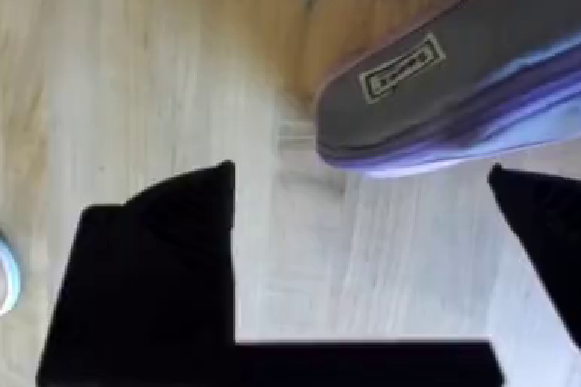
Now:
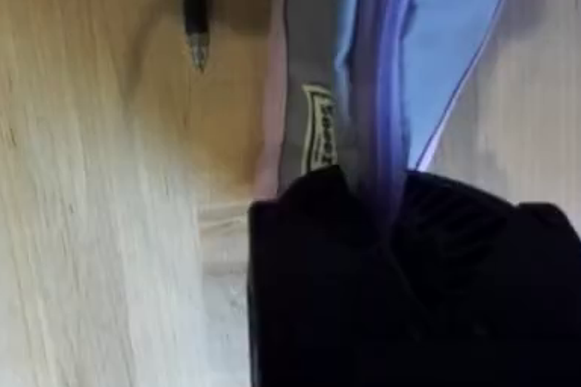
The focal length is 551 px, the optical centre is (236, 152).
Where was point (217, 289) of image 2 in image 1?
[282, 193]
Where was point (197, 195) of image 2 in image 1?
[281, 112]
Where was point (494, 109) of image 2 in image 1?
hidden
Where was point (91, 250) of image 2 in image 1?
[189, 142]
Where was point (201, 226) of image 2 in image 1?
[281, 138]
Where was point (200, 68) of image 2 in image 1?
[308, 4]
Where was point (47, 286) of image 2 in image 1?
[149, 165]
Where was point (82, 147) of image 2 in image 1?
[198, 56]
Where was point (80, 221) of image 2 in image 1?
[185, 117]
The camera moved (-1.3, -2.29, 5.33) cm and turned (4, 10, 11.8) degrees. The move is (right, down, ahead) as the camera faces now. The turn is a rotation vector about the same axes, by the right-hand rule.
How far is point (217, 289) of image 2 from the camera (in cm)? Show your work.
Same point in image 1: (282, 193)
Lens distortion: small
With the camera's turn undone = (282, 193) rotated by (-4, -10, -11.8) degrees = (198, 231)
Shift in y = 231 - 289 = -58 px
Pixels from centre = 231 - 152 = 79 px
Depth = (focal length * move down - pixels from centre * move ahead) / shift = (551 * (-2.29) - 79 * 5.33) / (-58) = (-1261.79 - 421.07) / (-58) = -1682.86 / (-58) = 29.0 cm
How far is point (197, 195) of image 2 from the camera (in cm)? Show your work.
Same point in image 1: (281, 112)
Lens distortion: small
With the camera's turn undone = (281, 112) rotated by (-4, -10, -11.8) degrees = (180, 152)
Shift in y = 152 - 195 = -43 px
Pixels from centre = 152 - 152 = 0 px
Depth = (focal length * move down - pixels from centre * move ahead) / shift = (551 * (-2.29) - 0 * 5.33) / (-43) = (-1261.79 - 0) / (-43) = -1261.79 / (-43) = 29.3 cm
